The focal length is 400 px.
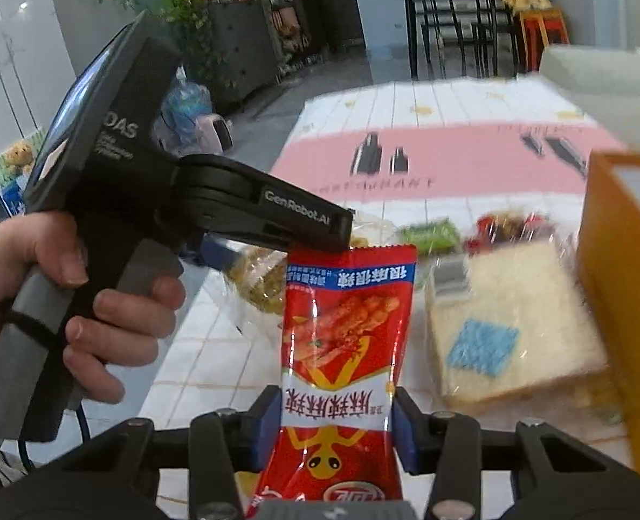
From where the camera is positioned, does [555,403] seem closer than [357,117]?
Yes

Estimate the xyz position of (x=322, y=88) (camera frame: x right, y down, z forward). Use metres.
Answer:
(0.006, -1.435, 3.163)

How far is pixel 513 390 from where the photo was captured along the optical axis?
0.668 feet

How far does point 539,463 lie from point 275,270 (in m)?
0.203

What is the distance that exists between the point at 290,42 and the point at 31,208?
528.4 centimetres

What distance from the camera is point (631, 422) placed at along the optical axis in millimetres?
173

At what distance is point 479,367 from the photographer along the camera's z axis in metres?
0.221

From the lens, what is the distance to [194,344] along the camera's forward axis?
0.341 meters

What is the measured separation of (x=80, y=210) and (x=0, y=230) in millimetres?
39

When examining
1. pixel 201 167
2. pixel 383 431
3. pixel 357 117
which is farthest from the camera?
pixel 357 117

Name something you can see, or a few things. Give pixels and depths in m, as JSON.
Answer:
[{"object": "dining table", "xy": [412, 26], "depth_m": 2.901}, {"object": "green packet", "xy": [428, 236], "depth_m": 0.351}, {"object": "red snack packet", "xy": [342, 361], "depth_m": 0.134}, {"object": "wrapped bread slice", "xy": [498, 335], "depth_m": 0.228}]

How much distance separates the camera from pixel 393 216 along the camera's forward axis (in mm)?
440

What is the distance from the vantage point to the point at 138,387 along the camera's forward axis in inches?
33.93

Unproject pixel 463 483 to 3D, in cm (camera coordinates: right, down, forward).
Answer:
(2.6, 4.0, 6.1)

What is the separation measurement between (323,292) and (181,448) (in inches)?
3.22

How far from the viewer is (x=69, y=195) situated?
13.2cm

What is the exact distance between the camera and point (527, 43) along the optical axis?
2269mm

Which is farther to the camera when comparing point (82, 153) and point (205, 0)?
point (205, 0)
